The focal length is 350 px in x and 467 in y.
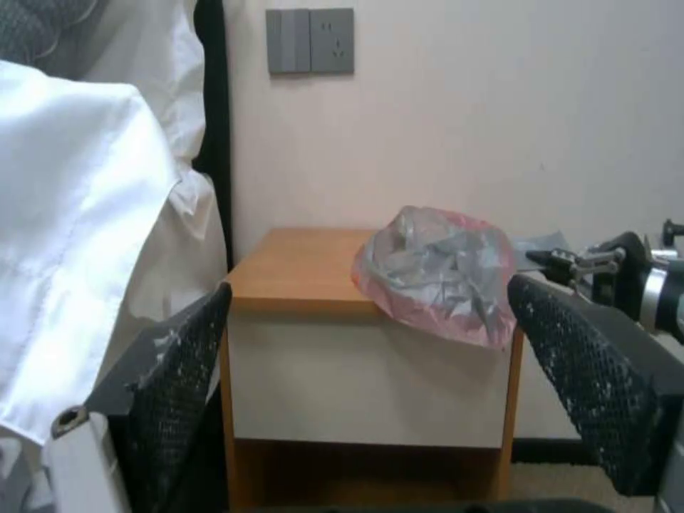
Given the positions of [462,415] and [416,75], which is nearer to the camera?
[462,415]

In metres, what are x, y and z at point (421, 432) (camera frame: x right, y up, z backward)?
(0.107, -0.177, -0.471)

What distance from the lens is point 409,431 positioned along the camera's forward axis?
18.54 inches

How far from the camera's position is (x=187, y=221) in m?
0.499

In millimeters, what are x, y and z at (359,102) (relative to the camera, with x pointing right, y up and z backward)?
(34, 235, -691)

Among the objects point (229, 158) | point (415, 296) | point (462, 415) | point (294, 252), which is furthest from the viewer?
point (229, 158)

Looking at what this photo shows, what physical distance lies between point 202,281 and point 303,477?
15.32 inches

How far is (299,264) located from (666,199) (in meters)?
0.733

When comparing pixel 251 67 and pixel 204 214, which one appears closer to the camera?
pixel 204 214

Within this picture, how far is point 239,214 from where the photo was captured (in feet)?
2.454

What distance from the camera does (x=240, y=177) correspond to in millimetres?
732

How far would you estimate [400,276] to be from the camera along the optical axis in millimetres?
408

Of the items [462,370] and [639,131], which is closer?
[462,370]

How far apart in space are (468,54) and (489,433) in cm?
50.5

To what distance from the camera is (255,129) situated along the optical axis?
0.711m

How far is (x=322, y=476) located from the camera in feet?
2.332

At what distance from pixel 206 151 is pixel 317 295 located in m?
0.389

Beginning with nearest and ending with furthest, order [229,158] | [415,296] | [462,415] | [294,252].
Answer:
[415,296] < [462,415] < [294,252] < [229,158]

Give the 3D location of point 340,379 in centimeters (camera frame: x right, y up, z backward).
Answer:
(-0.2, -11.9, -45.8)

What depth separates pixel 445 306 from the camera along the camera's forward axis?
377 mm

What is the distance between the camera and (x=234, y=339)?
1.485 ft

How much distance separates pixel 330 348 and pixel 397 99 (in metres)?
0.420

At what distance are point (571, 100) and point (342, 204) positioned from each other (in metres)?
0.466
